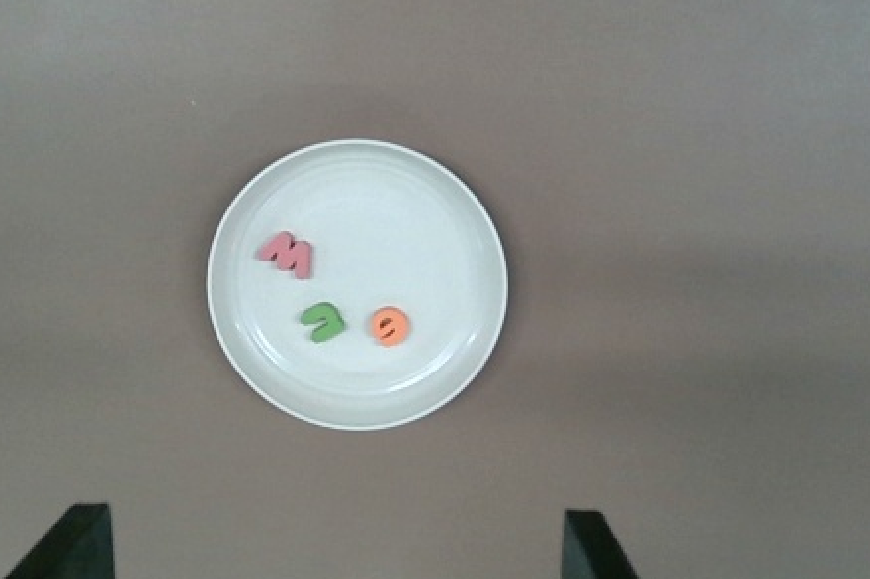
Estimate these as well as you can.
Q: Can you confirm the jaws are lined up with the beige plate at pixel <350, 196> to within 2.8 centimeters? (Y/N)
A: N
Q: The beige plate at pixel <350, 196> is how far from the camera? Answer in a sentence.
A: The beige plate at pixel <350, 196> lies at roughly 51.3 centimeters from the camera.
